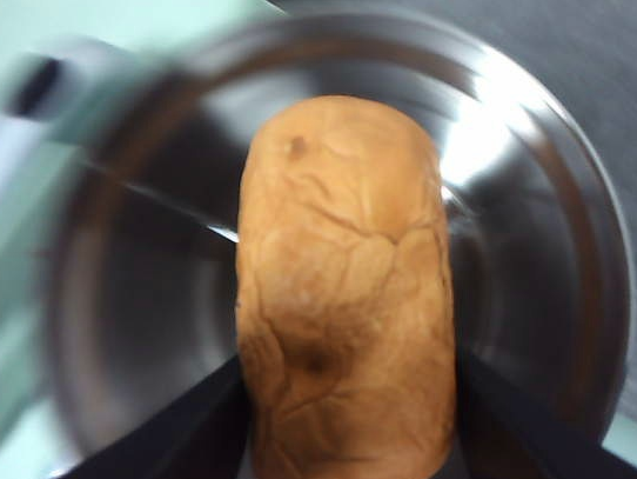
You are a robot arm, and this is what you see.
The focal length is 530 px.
Comparing the spot at pixel (418,351) and the spot at pixel (570,24), the more distant object is the spot at pixel (570,24).
Measured from the camera, the spot at pixel (125,27) is 21.2 cm away.
From the camera, the spot at pixel (609,125) is more distant than the spot at pixel (61,405) by 12.1 cm.
The distance between the lens and the spot at pixel (548,80) is 27.8 cm.
The Euclidean distance from the spot at pixel (427,38) to the spot at pixel (609,125) measures 17.3 cm.
The depth at the spot at pixel (427,38) is 14.9 cm.
